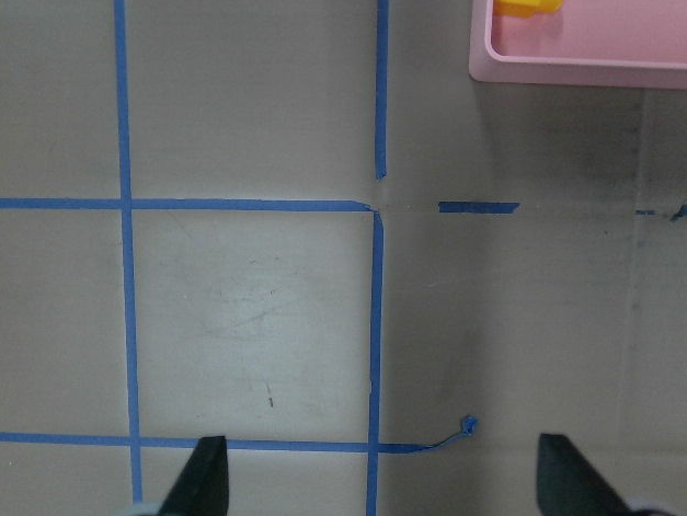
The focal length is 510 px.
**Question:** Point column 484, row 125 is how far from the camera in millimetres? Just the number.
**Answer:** 464

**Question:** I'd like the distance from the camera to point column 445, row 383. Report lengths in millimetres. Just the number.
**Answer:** 495

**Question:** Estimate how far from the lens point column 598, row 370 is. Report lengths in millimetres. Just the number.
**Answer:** 488

